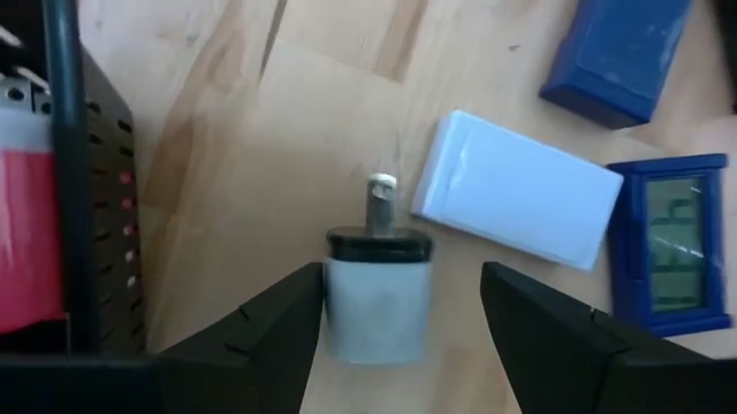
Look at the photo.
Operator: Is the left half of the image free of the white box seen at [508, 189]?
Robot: yes
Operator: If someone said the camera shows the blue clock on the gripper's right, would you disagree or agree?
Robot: agree
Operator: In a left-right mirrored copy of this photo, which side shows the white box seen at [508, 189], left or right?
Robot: left
